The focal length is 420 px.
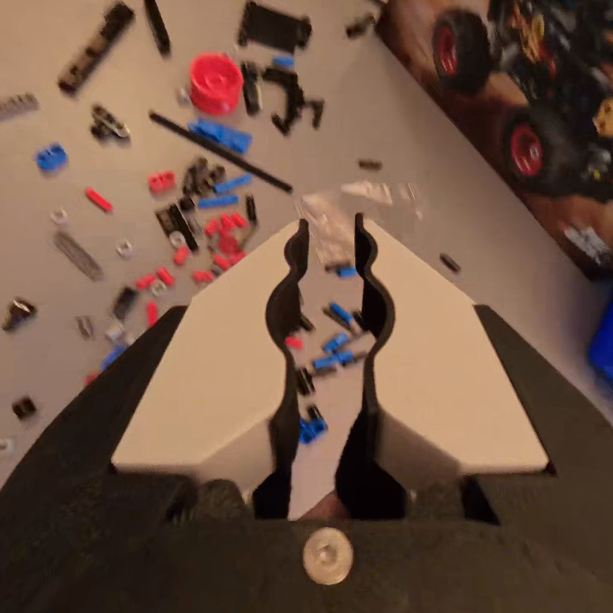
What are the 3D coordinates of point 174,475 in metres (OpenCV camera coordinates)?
(-0.019, 0.024, 0.066)

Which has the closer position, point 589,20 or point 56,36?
point 589,20

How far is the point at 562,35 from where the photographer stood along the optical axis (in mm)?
208

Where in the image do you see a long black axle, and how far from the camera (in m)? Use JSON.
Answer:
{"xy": [221, 152], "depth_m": 0.254}

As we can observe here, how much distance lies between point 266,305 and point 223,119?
0.21 meters

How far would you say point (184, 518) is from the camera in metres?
0.07

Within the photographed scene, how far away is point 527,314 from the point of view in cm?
29.5

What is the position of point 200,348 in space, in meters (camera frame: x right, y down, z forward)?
(-0.020, 0.007, 0.085)

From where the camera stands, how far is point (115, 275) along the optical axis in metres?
0.23

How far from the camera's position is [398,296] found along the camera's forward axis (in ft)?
0.32

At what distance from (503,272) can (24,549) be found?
30.2cm

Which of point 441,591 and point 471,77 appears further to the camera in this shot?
point 471,77

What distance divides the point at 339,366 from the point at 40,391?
5.93 inches

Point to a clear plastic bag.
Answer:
(351, 206)

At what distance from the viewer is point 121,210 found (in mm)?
237

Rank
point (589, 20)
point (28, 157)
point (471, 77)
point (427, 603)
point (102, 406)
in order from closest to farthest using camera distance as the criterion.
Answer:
1. point (427, 603)
2. point (102, 406)
3. point (589, 20)
4. point (28, 157)
5. point (471, 77)

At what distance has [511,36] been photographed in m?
0.23

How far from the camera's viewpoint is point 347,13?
0.30m

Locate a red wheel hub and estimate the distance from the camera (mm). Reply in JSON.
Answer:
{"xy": [212, 83], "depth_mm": 251}

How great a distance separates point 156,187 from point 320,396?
0.492 ft
